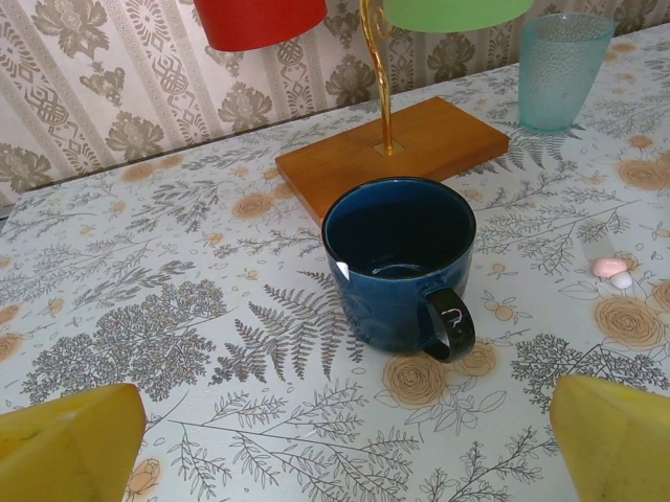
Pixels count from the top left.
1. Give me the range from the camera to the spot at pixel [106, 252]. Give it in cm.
Somewhere near 39.5 centimetres.
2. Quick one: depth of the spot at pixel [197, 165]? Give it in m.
It's about 0.485 metres away.
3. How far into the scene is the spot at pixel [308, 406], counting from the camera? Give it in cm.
About 25.8 centimetres.
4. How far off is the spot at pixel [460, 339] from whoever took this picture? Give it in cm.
Maybe 20.0 centimetres.
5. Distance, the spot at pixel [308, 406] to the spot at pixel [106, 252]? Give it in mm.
Roughly 267 millimetres.
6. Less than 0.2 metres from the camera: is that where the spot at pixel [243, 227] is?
No.
